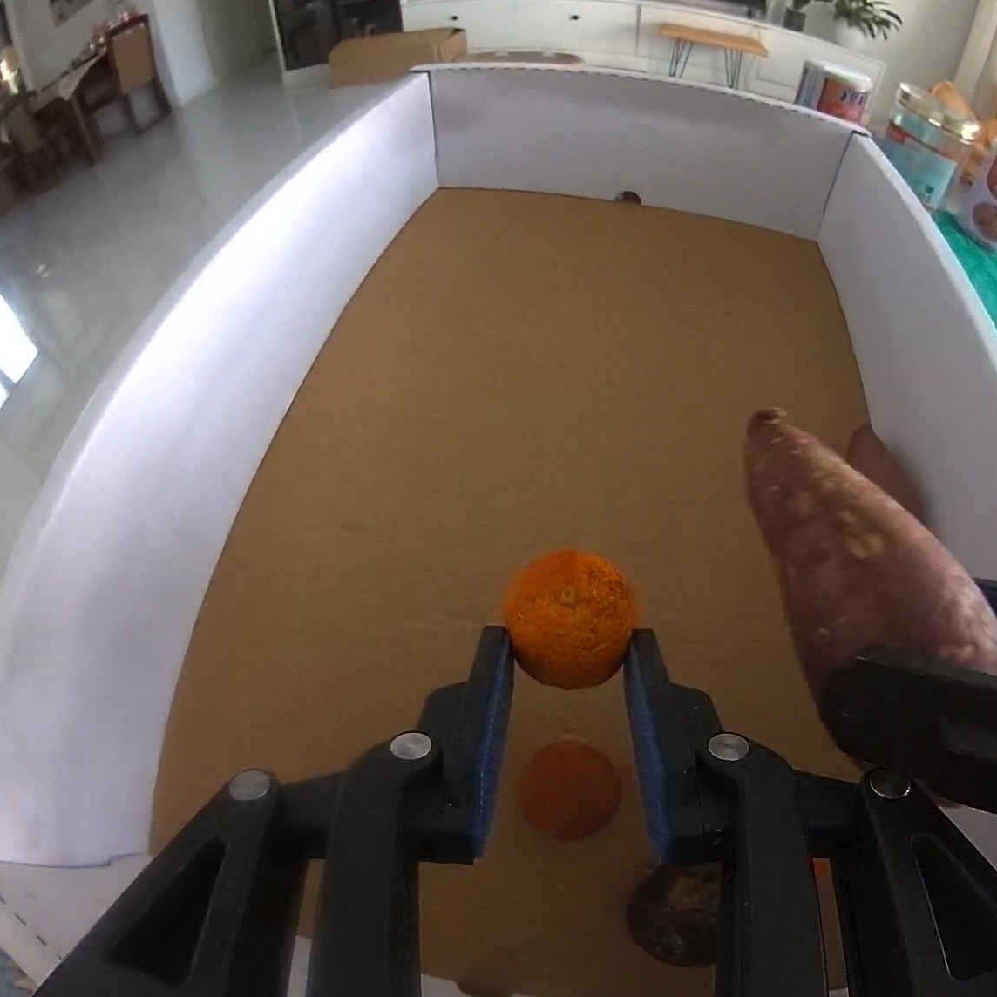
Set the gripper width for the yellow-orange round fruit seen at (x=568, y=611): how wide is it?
2.8 cm, roughly.
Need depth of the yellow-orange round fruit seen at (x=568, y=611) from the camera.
11.2 cm from the camera.
